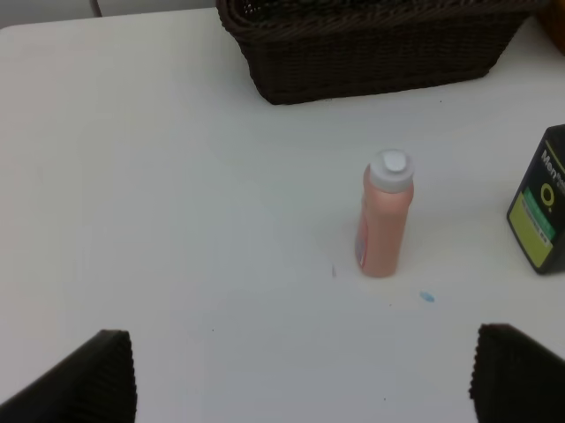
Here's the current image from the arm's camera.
1. Determine the distance from the dark brown-green woven wicker basket at [371, 62] to the white cap at [391, 172].
8.8 inches
2. At what distance from the camera does the white cap at [391, 172] appear?
13.5 inches
3. Q: distance between the black rectangular pump bottle at [540, 212] and the white bench at [133, 176]?
13.8 inches
4. How much distance lies between point [388, 21] and point [26, 214], point to point?
14.3 inches
5. What's the range from the camera to the white bench at [133, 176]?
19.9 inches
6. What's the 3D distance point [529, 271] to point [236, 302]?
9.0 inches
7. quick q: the dark brown-green woven wicker basket at [371, 62] farther from cam than the black rectangular pump bottle at [540, 212]? Write 1 for yes and 0 for no.
1
